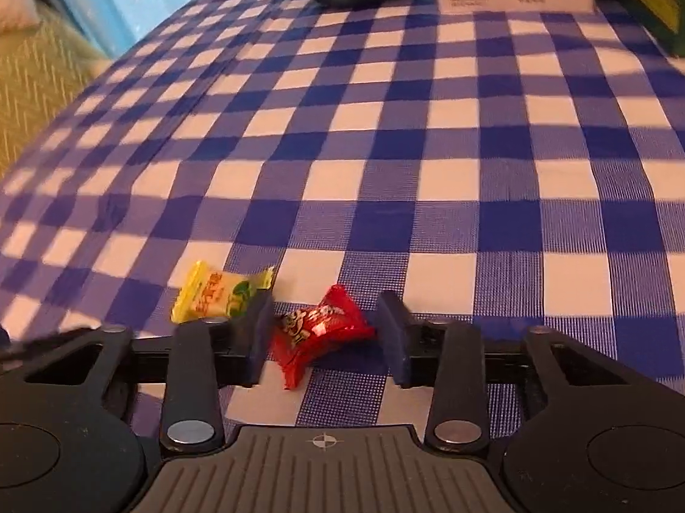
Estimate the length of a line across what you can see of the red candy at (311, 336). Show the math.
Physical size: about 3.6 cm
Opposite edges: (275, 360), (357, 306)
Size in pixels = sqrt((357 - 275)^2 + (360 - 306)^2) = 98 px
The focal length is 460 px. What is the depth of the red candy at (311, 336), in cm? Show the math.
Depth = focal length * physical size / size in pixels = 460 * 3.6 / 98 = 16.9 cm
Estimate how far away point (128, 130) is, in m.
0.336
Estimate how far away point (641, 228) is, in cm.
16.2
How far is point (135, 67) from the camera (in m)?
0.446
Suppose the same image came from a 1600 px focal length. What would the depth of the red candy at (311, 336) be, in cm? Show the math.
Depth = focal length * physical size / size in pixels = 1600 * 3.6 / 98 = 58.8 cm
